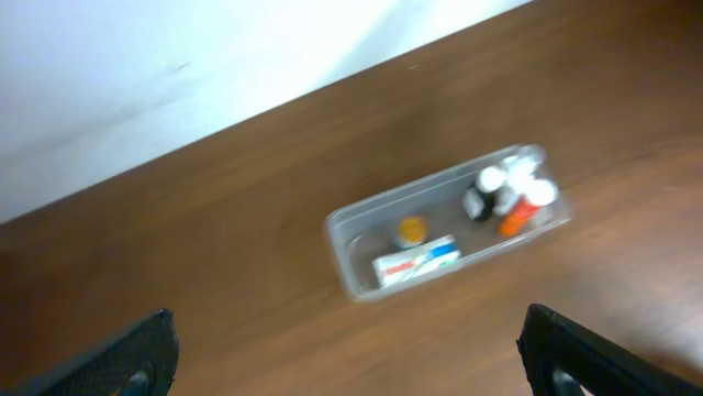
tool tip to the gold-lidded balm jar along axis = 15.0 in
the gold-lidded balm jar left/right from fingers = Right: 3.4 in
